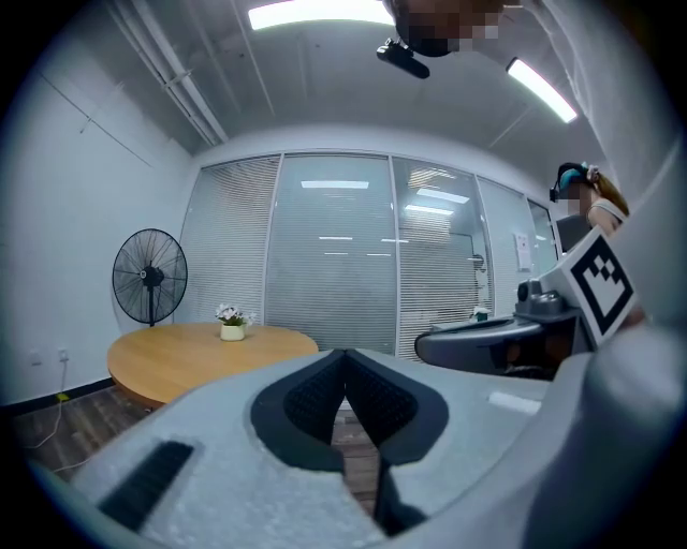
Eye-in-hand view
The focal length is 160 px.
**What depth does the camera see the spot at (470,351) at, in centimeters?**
9.4

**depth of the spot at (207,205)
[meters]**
1.318

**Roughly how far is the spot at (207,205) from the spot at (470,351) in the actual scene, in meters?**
2.074

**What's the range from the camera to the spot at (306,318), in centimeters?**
123.2

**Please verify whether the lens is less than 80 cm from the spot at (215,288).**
no

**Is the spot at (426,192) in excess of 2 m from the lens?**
no

